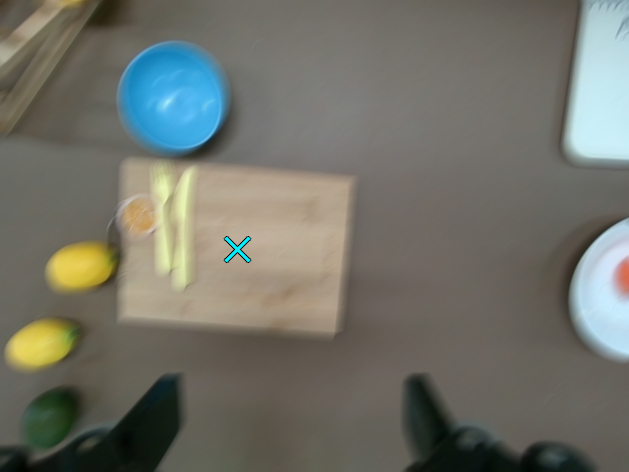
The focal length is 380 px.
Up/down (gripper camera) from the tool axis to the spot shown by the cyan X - Up.
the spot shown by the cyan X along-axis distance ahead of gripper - 397 millimetres.
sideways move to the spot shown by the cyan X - 108 millimetres left.
